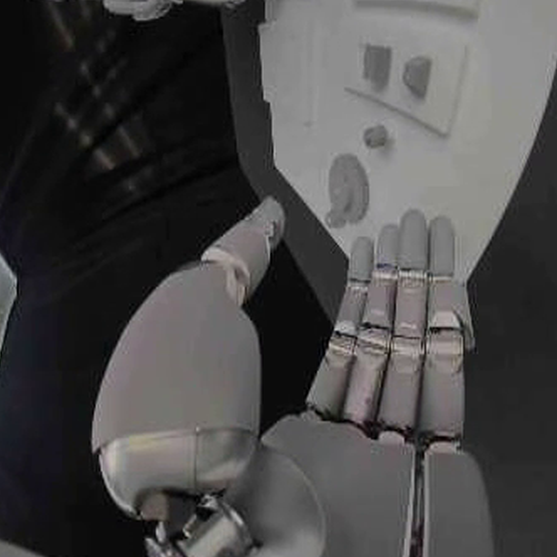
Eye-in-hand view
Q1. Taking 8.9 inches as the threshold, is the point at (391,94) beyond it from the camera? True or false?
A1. false

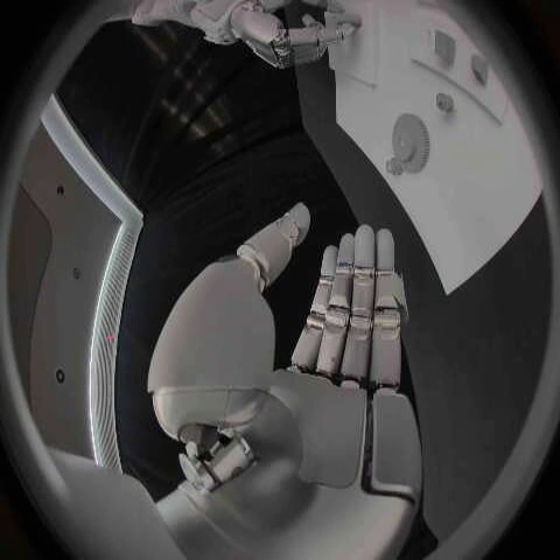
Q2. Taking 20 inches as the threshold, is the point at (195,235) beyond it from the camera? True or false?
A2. true

